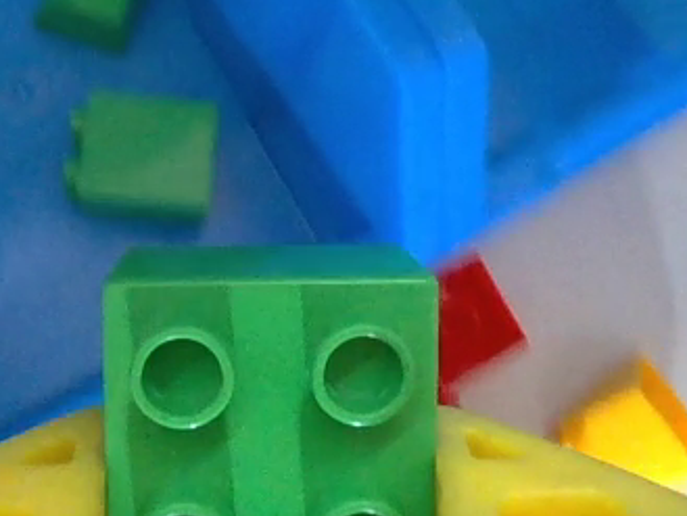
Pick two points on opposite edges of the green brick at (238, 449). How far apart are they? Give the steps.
Actual size ≈ 3.1 cm
Edges: (107, 449), (435, 449)
Size in the image = 435 - 107 = 328 px
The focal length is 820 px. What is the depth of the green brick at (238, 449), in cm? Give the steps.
Distance = focal length * actual size / size in the image = 820 * 3.1 / 328 = 7.8 cm
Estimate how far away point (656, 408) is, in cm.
24.2
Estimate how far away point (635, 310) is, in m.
0.28
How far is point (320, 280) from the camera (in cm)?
7.7
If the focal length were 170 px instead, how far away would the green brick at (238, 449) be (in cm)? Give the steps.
Distance = focal length * actual size / size in the image = 170 * 3.1 / 328 = 1.6 cm
